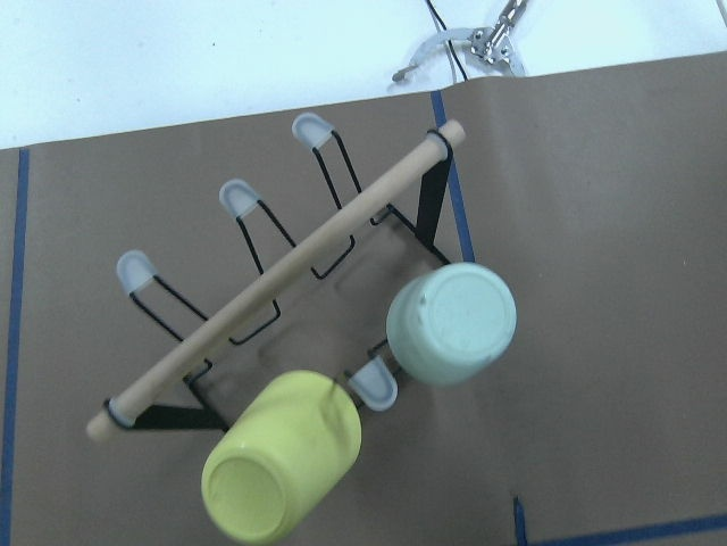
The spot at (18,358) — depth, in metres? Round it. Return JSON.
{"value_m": 0.45}

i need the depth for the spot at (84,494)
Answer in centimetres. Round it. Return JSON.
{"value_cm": 42}

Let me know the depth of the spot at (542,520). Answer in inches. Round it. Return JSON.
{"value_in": 16}

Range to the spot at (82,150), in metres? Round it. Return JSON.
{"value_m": 0.50}

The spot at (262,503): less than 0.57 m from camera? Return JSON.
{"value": true}

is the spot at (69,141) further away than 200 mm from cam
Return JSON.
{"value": true}

